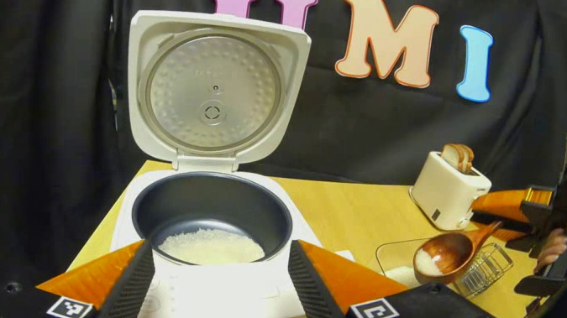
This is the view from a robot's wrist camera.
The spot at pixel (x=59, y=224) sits 0.568 metres from the camera.
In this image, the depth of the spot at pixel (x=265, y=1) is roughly 0.604 metres.
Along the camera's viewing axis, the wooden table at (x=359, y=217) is 0.605 metres out.
